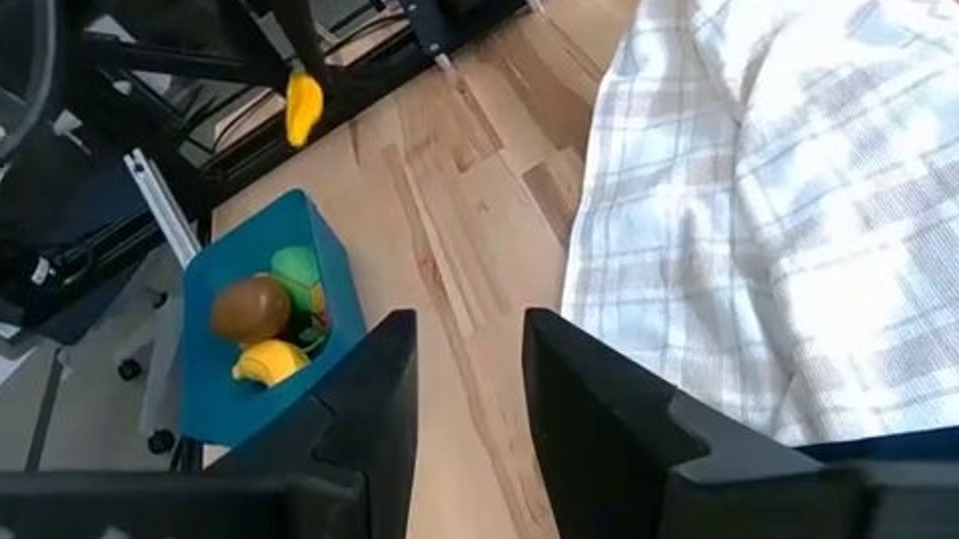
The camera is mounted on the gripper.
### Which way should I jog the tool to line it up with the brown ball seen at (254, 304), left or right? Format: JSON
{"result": "left"}

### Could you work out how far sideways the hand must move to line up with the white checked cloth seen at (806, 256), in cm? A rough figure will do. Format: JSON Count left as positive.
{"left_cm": -19}

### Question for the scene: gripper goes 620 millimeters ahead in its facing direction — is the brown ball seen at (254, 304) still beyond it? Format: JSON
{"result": false}

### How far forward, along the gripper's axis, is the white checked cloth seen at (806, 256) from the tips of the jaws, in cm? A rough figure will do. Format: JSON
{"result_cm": 21}

